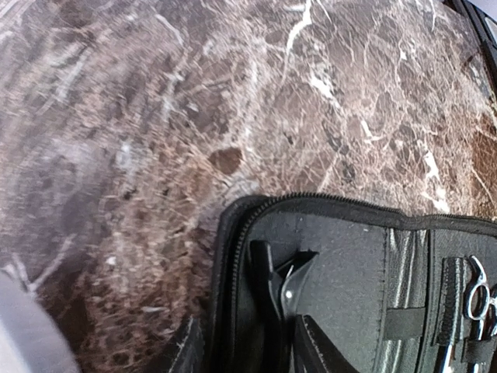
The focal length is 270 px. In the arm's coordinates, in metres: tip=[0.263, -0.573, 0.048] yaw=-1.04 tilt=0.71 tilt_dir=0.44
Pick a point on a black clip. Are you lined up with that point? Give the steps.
Black clip: pixel (280, 285)
Where the gripper would land if it went straight down: (245, 322)
Offset right in the picture: about 0.014 m
Offset up in the picture: about 0.016 m
Picture right, in the arm's axes = (cos(yaw), sin(yaw)) = (cos(-1.04), sin(-1.04)) = (0.506, -0.862)
Picture up, in the arm's axes = (-sin(yaw), cos(yaw)) = (0.862, 0.506)
Move = offset right * picture right + offset up * picture up = 0.014 * (0.506, -0.862) + 0.016 * (0.862, 0.506) = (0.021, -0.004) m
Goal = tip + move = (0.263, -0.573) + (0.021, -0.004) = (0.284, -0.577) m
Length of the move = sqrt(0.021^2 + (-0.004)^2) = 0.021 m
Lined up (within 0.02 m)? 0.021 >= 0.02, so no
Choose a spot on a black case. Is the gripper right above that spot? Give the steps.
Black case: pixel (373, 293)
Where the gripper would land if it went straight down: (245, 322)
Offset right in the picture: about 0.065 m
Offset up in the picture: about 0.007 m
Picture right, in the arm's axes = (cos(yaw), sin(yaw)) = (cos(-1.04), sin(-1.04)) = (0.506, -0.862)
Picture up, in the arm's axes = (-sin(yaw), cos(yaw)) = (0.862, 0.506)
Move = offset right * picture right + offset up * picture up = 0.065 * (0.506, -0.862) + 0.007 * (0.862, 0.506) = (0.039, -0.052) m
Goal = tip + move = (0.263, -0.573) + (0.039, -0.052) = (0.302, -0.625) m
Length of the move = sqrt(0.039^2 + (-0.052)^2) = 0.065 m
Lined up (within 0.02 m)? 0.065 >= 0.02, so no
